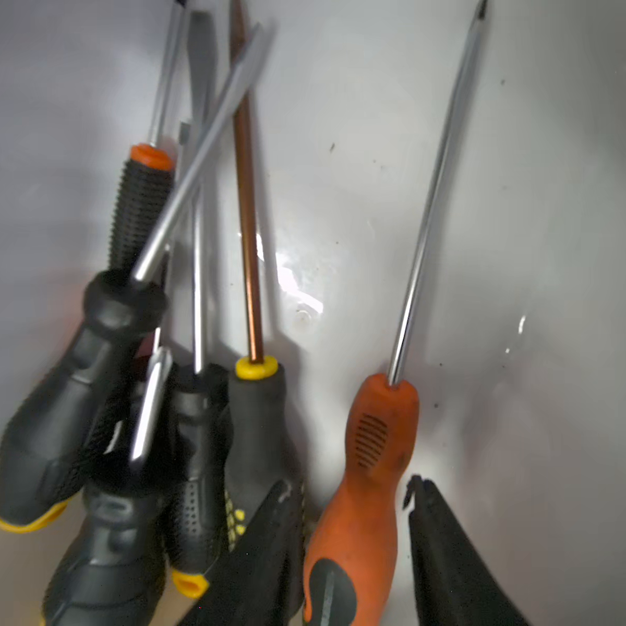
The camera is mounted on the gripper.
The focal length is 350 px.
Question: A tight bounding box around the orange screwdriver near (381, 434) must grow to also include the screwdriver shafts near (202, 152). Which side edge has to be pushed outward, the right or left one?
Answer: left

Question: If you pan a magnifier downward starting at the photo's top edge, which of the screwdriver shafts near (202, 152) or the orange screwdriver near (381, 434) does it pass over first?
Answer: the screwdriver shafts

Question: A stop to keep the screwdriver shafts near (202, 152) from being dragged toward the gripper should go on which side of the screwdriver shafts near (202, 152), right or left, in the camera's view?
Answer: right

